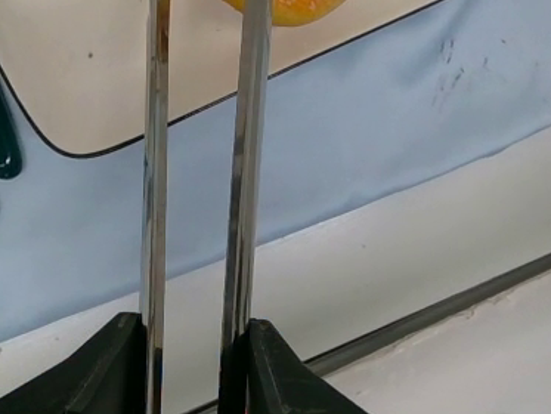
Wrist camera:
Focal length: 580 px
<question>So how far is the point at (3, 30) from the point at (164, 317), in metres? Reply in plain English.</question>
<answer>Between the point at (3, 30) and the point at (164, 317), the distance is 0.161 metres.</answer>
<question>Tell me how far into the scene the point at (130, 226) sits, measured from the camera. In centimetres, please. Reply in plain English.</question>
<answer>From the viewpoint of this photo, the point at (130, 226) is 28.4 centimetres away.</answer>
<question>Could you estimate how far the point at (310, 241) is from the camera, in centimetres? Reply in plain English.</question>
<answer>From the viewpoint of this photo, the point at (310, 241) is 33.9 centimetres away.</answer>
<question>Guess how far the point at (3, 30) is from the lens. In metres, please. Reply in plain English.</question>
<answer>From the lens, the point at (3, 30) is about 0.221 metres away.</answer>
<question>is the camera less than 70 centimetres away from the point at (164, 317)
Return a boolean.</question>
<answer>True</answer>
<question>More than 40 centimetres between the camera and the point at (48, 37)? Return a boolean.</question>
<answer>False</answer>
